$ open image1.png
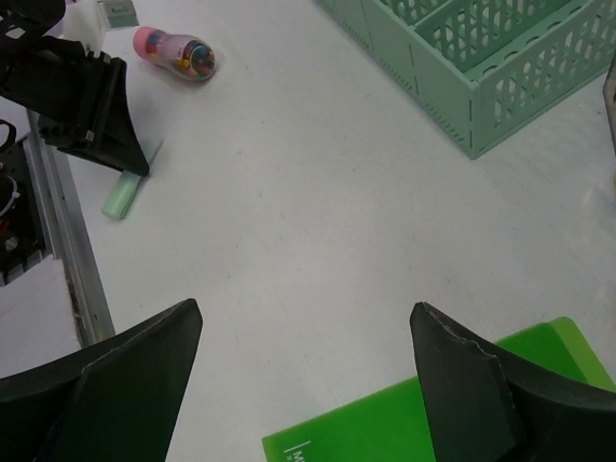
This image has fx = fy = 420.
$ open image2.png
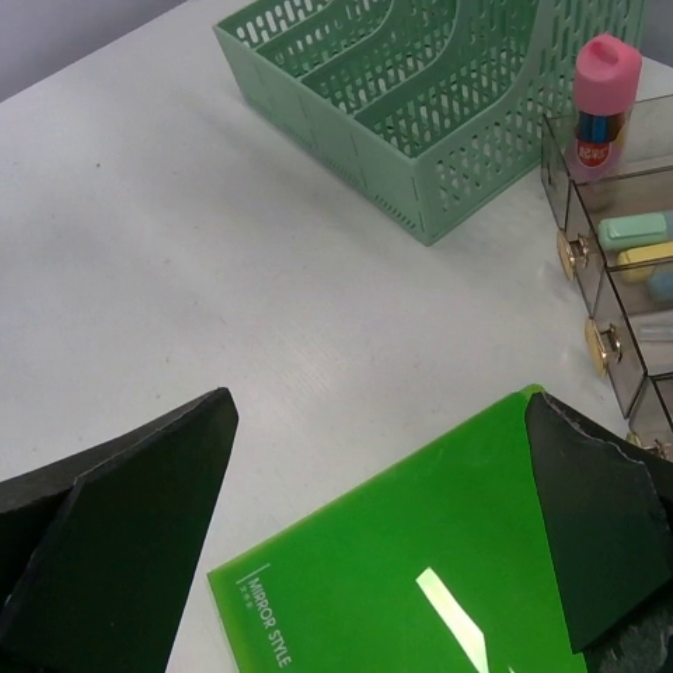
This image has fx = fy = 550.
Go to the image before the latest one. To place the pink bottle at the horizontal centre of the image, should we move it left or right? right
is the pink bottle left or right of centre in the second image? right
